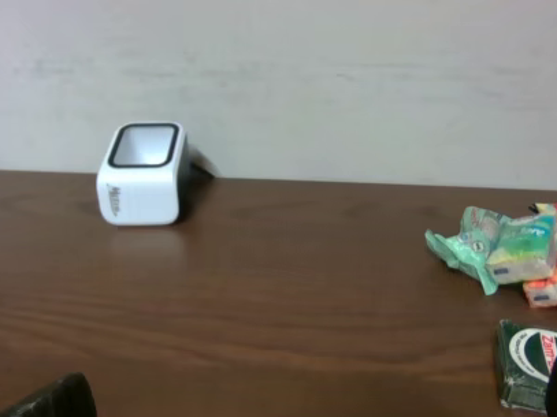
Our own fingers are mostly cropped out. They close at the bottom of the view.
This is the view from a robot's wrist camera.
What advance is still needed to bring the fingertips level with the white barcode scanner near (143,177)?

Roughly 15 inches

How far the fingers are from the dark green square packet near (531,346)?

Roughly 11 inches

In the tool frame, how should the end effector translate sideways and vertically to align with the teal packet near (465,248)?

Right by 6 inches, down by 4 inches

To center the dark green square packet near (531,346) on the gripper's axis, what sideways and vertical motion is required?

Right by 6 inches, down by 5 inches

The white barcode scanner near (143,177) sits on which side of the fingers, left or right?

Left

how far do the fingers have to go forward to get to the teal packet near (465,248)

Roughly 12 inches

